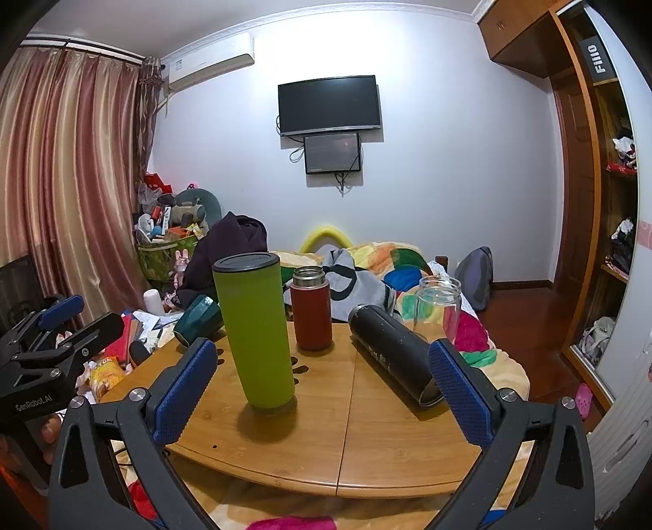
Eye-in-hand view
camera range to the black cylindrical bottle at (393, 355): 0.29 m
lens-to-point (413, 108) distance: 1.50 m
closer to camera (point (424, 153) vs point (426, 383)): point (426, 383)
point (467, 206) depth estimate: 1.68 m
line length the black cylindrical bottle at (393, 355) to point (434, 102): 1.95 m
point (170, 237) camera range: 1.67 m
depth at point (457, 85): 1.35 m
